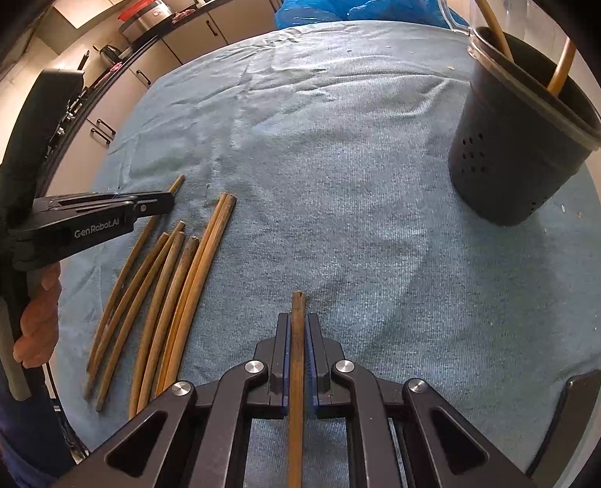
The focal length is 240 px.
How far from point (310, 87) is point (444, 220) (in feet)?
0.568

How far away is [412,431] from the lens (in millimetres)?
47

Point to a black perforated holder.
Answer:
(517, 147)

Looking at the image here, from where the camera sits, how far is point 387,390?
0.066 m

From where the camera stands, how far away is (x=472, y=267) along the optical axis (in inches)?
4.34

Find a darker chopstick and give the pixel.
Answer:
(297, 339)

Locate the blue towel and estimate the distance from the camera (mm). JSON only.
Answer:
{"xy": [336, 155], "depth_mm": 158}

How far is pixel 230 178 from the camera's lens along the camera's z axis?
0.176m

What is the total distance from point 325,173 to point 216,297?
4.34 inches

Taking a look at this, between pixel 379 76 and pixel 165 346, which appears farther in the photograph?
pixel 379 76

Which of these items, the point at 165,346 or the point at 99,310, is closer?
the point at 165,346

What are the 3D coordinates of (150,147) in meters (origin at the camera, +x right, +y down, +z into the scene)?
(-0.190, -0.128, 0.239)

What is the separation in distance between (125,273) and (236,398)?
185 mm

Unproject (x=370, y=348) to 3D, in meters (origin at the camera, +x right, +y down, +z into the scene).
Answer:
(0.038, 0.055, 0.112)

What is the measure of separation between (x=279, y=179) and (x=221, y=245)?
61mm

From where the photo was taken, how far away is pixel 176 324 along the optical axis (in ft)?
0.466

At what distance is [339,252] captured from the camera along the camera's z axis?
5.29 inches

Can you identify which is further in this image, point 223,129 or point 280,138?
point 223,129

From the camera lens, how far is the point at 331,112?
0.571ft

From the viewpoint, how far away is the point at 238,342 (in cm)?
13.1
